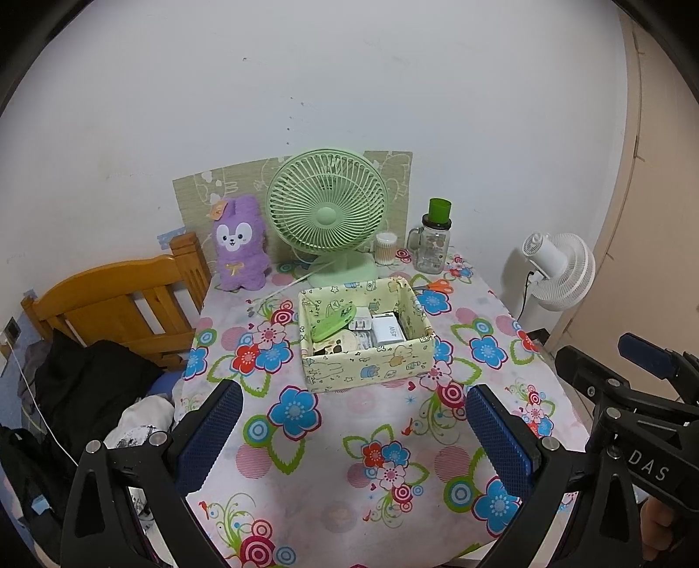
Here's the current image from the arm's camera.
the green fan at [327, 214] camera range: 0.426 metres
larger camera distance the purple plush rabbit at [239, 244] or the cream printed box at [367, 365]: the purple plush rabbit
estimated 3D distance, pixel [558, 292] to the green cap at [439, 211]: 0.512 metres
distance from camera to the green clip at [334, 323]: 0.438 metres
